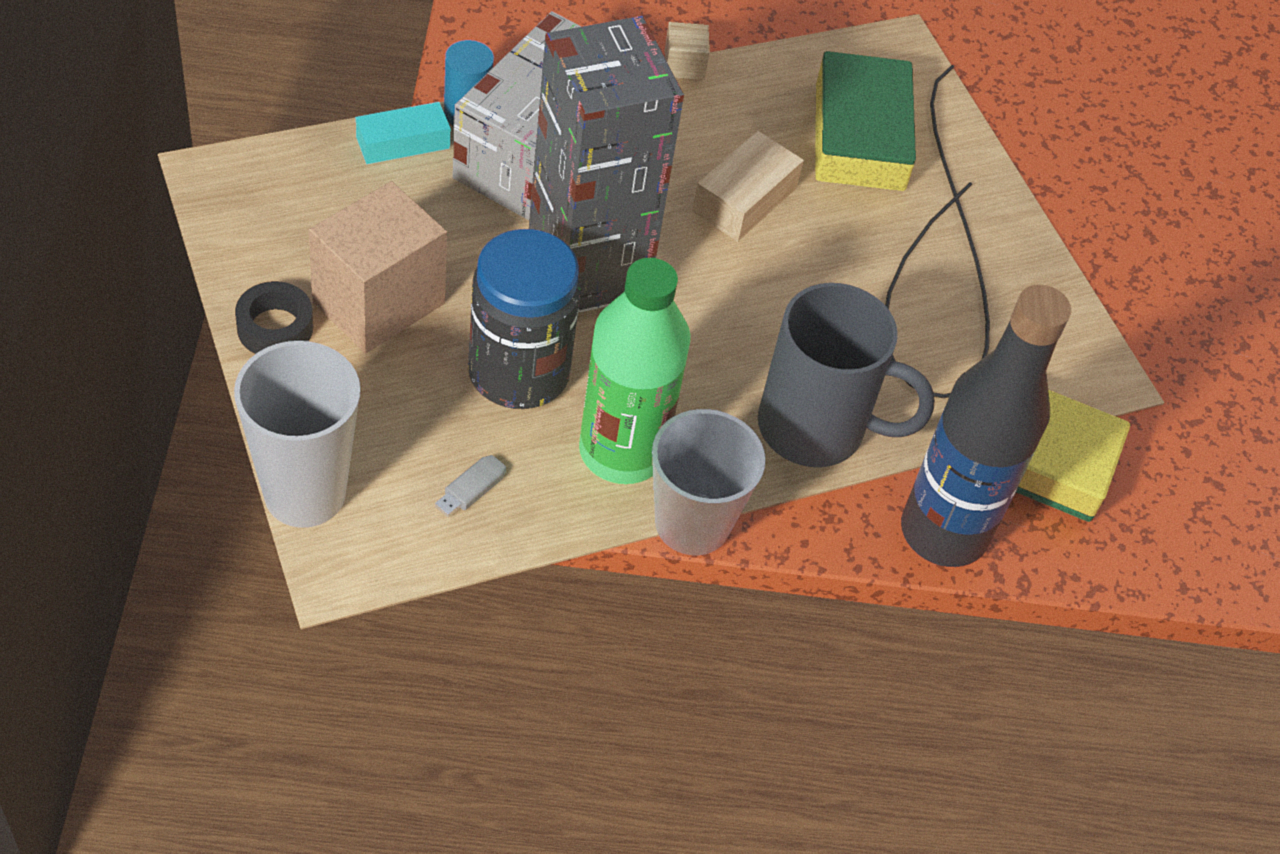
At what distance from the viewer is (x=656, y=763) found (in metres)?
1.898

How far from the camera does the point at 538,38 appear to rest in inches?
52.68

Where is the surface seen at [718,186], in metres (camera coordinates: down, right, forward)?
(-0.172, 0.056, 1.335)

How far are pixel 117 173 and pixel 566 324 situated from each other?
684mm

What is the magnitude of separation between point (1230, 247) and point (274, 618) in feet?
3.427

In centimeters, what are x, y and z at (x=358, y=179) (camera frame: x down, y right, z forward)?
(-17.8, -20.2, 134.3)

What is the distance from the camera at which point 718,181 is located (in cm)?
133.8

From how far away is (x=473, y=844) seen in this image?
1.827 meters

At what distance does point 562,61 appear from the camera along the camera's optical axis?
3.784 ft

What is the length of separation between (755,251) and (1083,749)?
0.861 meters

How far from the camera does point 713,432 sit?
117.0cm

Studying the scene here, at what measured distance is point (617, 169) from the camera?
1.183m

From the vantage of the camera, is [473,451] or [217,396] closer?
[473,451]

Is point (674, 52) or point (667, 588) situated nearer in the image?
point (674, 52)

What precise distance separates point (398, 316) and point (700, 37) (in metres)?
0.349

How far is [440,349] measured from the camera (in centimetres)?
126.2

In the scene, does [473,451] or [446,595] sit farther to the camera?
[446,595]

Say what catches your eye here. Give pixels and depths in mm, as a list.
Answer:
- mug [825, 398]: 1176 mm
